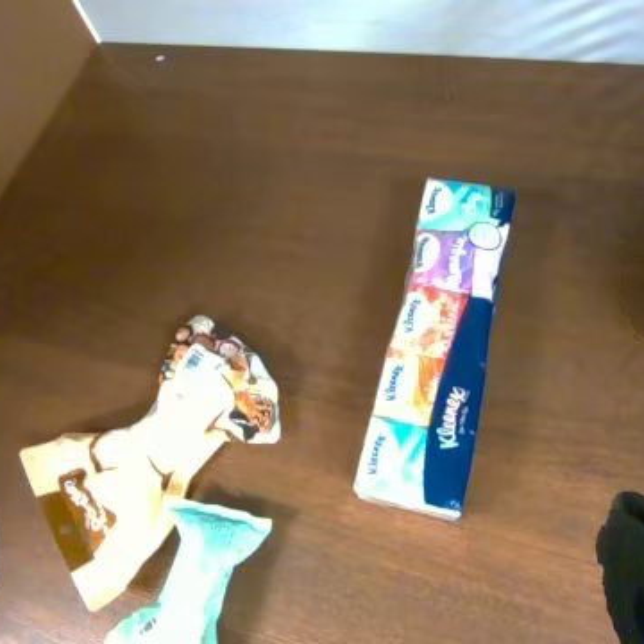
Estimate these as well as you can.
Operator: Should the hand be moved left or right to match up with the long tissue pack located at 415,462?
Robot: The long tissue pack located at 415,462 lies to the gripper's right.
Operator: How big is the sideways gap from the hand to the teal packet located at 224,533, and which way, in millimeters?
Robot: The left-right offset of the teal packet located at 224,533 with respect to the end effector is 71 millimeters to the left.
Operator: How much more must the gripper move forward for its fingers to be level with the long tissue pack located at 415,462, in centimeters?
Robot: Along where the gripper points, the separation between its tips and the long tissue pack located at 415,462 is 24.3 centimeters.
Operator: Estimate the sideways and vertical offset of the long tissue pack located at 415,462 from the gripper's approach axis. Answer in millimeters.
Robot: In the gripper's own frame, pointing the fingers straight at the long tissue pack located at 415,462 calls for a shift of 65 millimeters to the right and 187 millimeters down.
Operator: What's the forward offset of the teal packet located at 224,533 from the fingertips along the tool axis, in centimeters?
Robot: For the fingertips to be even with the teal packet located at 224,533, the arm must advance 24.6 centimeters.
